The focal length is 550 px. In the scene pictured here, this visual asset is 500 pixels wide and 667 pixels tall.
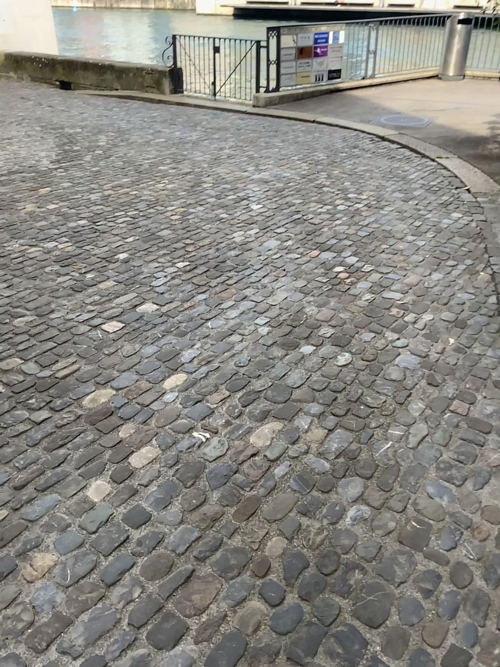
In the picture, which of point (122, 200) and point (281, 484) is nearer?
point (281, 484)

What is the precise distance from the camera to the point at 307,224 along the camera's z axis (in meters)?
4.45

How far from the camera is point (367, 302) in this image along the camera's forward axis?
3258 mm

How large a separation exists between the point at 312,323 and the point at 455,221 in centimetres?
221

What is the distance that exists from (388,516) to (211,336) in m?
1.36

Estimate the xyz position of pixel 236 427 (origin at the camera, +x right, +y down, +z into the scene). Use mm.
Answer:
(-49, 414, 2264)

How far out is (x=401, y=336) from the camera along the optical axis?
2920 mm

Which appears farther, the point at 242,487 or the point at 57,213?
the point at 57,213

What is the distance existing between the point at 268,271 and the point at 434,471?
74.7 inches

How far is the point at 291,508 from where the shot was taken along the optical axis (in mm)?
1896

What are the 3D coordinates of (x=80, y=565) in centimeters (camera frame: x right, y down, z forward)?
(-51, 73, 168)

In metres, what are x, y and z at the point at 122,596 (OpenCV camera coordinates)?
(-0.36, 0.78, 1.59)

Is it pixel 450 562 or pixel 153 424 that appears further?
pixel 153 424

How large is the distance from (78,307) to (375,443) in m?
1.86

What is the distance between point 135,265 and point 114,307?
1.95 ft

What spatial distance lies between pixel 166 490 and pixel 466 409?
1.32 meters

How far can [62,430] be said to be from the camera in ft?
7.29

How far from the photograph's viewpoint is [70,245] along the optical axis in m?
4.00

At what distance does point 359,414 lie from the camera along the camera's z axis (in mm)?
2344

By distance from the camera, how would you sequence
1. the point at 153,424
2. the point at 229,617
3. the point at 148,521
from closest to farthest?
the point at 229,617 → the point at 148,521 → the point at 153,424

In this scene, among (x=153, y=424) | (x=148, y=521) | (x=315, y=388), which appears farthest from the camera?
(x=315, y=388)

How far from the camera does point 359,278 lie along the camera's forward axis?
11.6 ft

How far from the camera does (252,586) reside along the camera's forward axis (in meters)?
1.63
